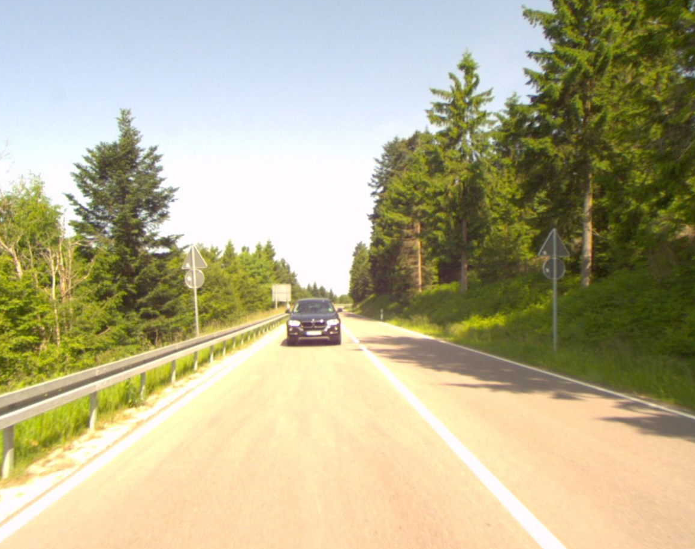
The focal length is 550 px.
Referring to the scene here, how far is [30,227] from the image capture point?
22058mm

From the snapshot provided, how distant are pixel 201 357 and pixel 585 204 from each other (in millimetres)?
20574

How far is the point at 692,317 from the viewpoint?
1301cm

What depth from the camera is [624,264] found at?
2350cm

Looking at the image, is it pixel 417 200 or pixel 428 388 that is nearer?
pixel 428 388

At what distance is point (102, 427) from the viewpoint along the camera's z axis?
7.06 m

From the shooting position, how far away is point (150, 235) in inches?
1194

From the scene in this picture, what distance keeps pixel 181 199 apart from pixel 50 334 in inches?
553

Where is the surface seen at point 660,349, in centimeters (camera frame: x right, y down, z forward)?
(716, 175, 1292)

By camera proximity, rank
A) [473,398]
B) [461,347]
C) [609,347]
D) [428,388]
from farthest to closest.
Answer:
[461,347] > [609,347] > [428,388] > [473,398]

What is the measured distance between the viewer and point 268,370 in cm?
1336

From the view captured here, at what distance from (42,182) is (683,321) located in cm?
2502

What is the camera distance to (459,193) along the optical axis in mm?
39213

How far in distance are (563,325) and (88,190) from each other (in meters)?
25.1

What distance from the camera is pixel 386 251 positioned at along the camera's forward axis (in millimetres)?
52053

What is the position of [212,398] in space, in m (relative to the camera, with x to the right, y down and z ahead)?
(-2.44, 2.22, 9.50)

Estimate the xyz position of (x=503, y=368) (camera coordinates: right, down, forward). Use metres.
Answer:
(3.78, 2.35, 13.57)

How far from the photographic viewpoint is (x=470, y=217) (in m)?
40.2

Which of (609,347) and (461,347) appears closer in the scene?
(609,347)

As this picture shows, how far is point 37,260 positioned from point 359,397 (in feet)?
63.9

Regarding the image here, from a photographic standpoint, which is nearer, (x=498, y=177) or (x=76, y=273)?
(x=76, y=273)

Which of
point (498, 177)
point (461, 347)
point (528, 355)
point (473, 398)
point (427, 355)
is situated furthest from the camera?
point (498, 177)

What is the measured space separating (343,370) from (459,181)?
98.4 feet
